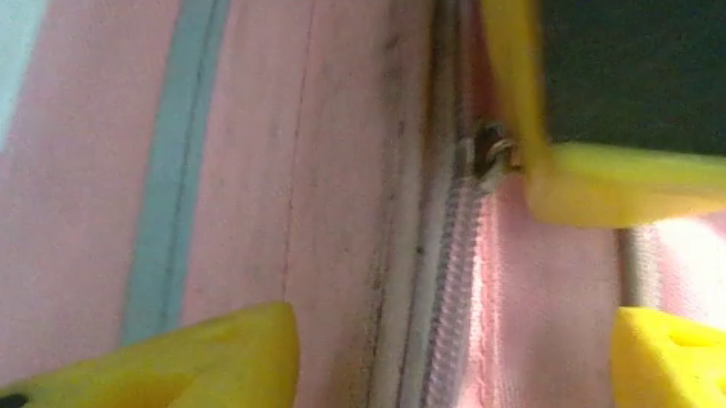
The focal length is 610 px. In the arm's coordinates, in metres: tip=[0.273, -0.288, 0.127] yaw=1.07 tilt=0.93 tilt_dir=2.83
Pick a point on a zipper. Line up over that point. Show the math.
Zipper: pixel (444, 344)
Where the gripper would land: (459, 340)
Gap right in the image ≈ -0.002 m
Gap up in the image ≈ -0.001 m
Image right, in the arm's axes = (cos(yaw), sin(yaw)) = (cos(1.07), sin(1.07)) = (0.480, 0.877)
Image up, in the arm's axes = (-sin(yaw), cos(yaw)) = (-0.877, 0.480)
Move = gap right × image right + gap up × image up = -0.002 × (0.480, 0.877) + (-0.001) × (-0.877, 0.480) = (0.000, -0.002) m
Goal = tip + move = (0.273, -0.288) + (0.000, -0.002) = (0.273, -0.290) m
Length of the move = √(0.000² + (-0.002)²) = 0.002 m
Already lined up (within 0.02 m)? 0.002 < 0.02, so yes
